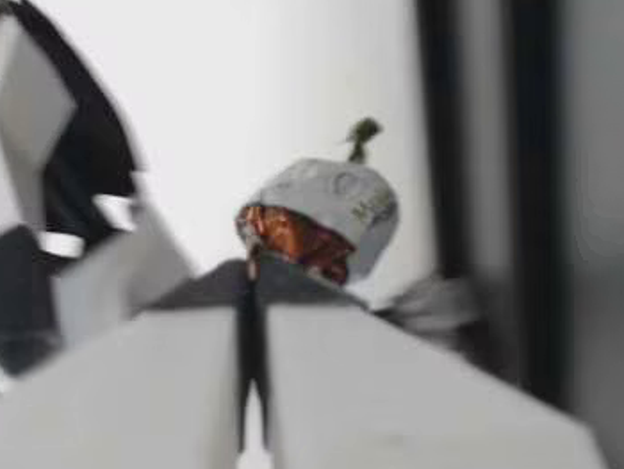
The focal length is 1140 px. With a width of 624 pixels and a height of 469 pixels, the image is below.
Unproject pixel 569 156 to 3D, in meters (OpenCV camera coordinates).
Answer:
(0.135, -0.041, 0.603)

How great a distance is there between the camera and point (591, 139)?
57.2 cm

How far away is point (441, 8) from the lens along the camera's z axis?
76.1 centimetres

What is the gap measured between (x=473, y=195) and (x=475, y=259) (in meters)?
0.05

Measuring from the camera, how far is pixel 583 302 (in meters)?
0.63

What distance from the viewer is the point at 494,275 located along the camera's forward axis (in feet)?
2.53

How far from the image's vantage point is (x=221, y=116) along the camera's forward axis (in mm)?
987

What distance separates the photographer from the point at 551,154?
0.63 meters

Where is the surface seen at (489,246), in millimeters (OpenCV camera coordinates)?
(119, 8, 768)

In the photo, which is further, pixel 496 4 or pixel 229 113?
pixel 229 113

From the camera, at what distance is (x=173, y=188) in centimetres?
100.3

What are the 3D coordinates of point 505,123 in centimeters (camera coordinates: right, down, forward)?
(11.3, -6.5, 67.4)

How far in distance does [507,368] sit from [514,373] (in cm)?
1.1

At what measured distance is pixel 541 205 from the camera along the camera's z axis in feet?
2.19

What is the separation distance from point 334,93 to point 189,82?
126 millimetres

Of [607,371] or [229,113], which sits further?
[229,113]

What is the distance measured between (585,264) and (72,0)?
520 millimetres

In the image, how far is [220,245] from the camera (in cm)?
102.6

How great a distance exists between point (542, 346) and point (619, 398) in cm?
10.7

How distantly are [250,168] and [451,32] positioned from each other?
0.31 metres
